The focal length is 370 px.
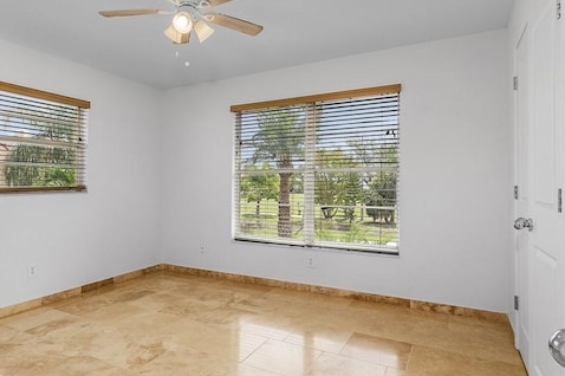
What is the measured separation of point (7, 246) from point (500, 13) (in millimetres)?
4713

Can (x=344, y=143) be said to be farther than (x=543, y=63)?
Yes

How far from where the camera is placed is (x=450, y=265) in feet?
11.8

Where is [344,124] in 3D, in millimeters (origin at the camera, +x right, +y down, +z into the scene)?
(663, -689, 4120)

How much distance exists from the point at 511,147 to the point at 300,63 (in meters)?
2.20

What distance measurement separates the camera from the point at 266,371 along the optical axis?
2420mm

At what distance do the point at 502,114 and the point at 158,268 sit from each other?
4.39m

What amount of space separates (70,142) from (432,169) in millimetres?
3776

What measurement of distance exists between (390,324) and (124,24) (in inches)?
135

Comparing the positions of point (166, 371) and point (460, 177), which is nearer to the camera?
point (166, 371)

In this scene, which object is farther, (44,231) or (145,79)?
(145,79)

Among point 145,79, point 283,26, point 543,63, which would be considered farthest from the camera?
point 145,79

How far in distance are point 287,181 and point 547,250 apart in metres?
2.90

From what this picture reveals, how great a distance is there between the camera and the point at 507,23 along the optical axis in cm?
326

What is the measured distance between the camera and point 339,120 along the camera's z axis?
13.6ft

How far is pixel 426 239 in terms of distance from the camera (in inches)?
146

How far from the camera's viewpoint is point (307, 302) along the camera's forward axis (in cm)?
386

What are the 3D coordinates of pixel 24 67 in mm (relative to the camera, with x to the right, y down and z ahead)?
(-2520, -1170, 3452)

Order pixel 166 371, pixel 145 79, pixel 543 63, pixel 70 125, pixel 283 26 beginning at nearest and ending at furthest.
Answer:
pixel 543 63 → pixel 166 371 → pixel 283 26 → pixel 70 125 → pixel 145 79

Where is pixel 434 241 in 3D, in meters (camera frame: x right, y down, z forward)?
(1.44, 0.51, 3.68)

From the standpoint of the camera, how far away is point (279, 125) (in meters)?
4.49

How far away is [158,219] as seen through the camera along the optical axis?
513 centimetres

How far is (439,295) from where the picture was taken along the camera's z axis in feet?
12.0
